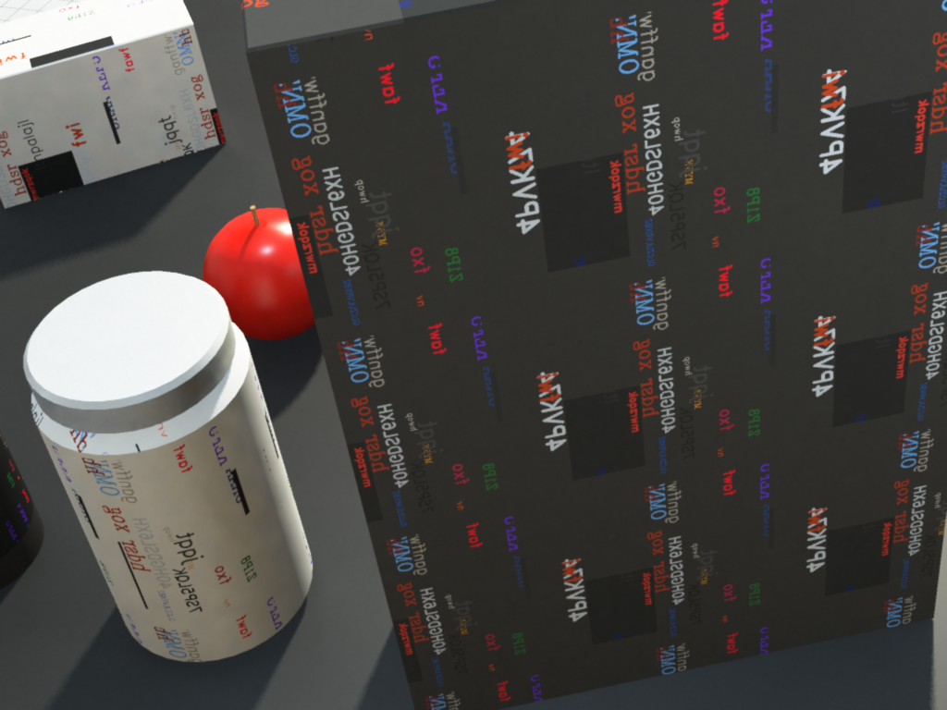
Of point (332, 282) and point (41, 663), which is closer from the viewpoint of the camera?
point (332, 282)

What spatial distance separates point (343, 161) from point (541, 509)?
0.489 ft

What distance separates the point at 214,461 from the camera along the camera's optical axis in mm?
516

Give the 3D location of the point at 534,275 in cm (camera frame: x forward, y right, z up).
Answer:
(42.0, 1.7, 2.2)

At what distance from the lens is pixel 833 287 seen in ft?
1.444

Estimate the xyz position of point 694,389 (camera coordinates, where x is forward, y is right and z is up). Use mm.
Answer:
(458, 67, -11)

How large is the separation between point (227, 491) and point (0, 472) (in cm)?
13.0

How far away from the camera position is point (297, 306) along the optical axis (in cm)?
69.0

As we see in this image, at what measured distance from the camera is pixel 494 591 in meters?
0.504

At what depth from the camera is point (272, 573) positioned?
564 millimetres

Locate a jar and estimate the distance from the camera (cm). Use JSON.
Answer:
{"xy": [170, 463], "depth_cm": 50.6}

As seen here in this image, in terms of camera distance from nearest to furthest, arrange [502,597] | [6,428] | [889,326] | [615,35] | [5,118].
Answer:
[615,35] < [889,326] < [502,597] < [6,428] < [5,118]

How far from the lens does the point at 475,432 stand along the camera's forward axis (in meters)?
0.455

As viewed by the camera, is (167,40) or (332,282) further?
(167,40)

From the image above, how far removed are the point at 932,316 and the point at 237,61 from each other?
580 millimetres

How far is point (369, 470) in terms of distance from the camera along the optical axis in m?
0.458

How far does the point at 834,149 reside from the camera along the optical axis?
40.8 centimetres

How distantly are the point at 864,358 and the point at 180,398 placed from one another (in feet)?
0.724
